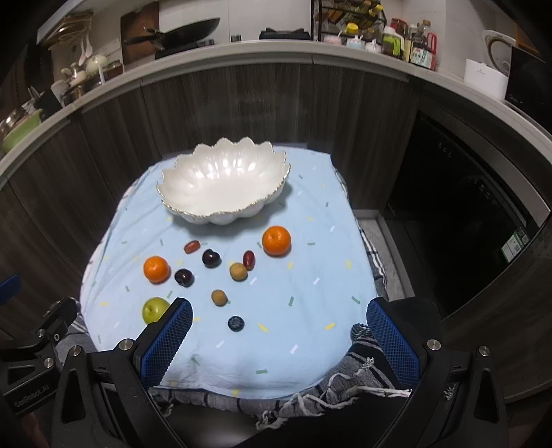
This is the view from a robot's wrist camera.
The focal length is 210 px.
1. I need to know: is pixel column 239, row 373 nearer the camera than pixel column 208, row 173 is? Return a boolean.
true
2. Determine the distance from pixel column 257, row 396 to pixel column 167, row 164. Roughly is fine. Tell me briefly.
About 25 in.
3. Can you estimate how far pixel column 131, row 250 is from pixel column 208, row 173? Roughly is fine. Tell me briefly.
Just about 10 in.
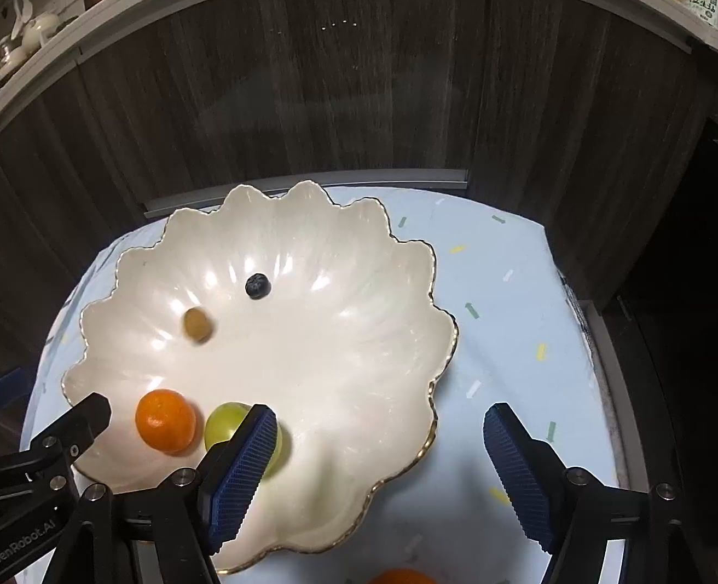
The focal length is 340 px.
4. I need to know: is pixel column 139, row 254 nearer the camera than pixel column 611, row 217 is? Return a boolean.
true
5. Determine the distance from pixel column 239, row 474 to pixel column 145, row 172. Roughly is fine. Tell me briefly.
About 23 in.
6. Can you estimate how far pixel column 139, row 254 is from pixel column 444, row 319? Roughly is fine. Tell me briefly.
Just about 10 in.
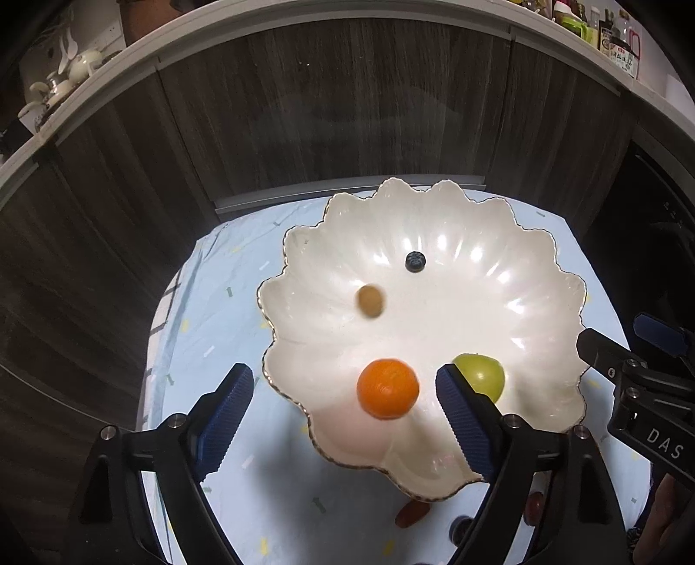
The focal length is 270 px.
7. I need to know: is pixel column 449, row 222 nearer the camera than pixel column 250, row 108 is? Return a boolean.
true
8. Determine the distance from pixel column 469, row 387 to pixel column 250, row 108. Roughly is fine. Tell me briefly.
About 19 in.
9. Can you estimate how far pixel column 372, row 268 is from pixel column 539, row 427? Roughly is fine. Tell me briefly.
Just about 9 in.
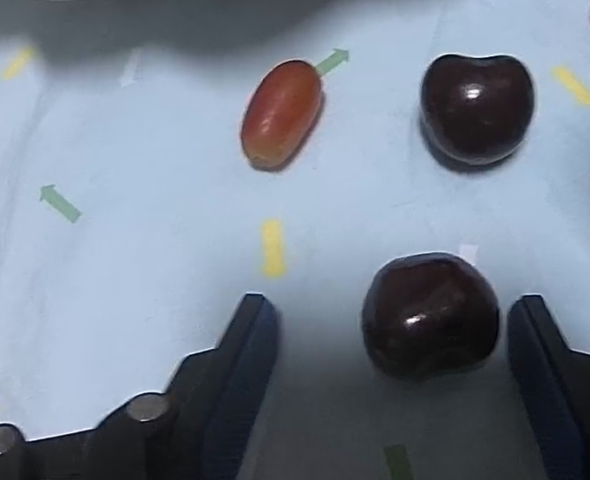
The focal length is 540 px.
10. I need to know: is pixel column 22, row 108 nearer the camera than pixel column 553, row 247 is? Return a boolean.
false
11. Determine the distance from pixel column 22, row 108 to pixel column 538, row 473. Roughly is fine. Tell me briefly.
About 7 in.
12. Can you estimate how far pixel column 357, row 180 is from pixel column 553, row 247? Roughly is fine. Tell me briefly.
Just about 2 in.
